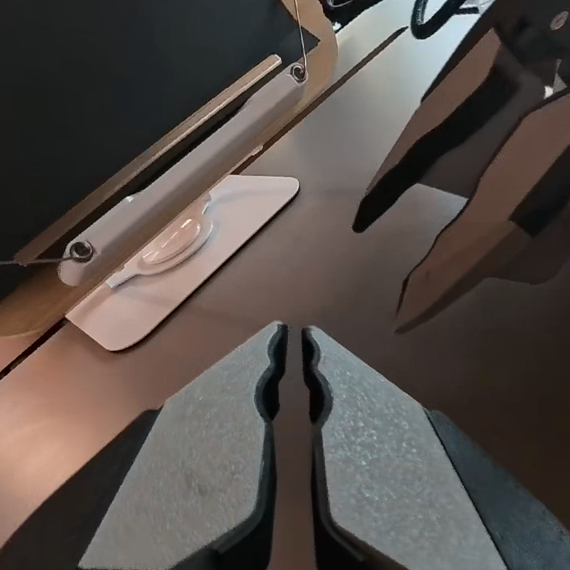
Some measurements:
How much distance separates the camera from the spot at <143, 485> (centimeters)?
Approximately 7.3 centimeters.
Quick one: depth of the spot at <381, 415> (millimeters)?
Approximately 89 millimeters.
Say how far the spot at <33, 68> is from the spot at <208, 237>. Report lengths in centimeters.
Approximately 17.5 centimeters.
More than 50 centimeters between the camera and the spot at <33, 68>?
No.
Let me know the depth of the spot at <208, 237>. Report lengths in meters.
Approximately 0.418 meters.
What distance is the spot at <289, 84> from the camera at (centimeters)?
Approximately 32.4 centimeters.
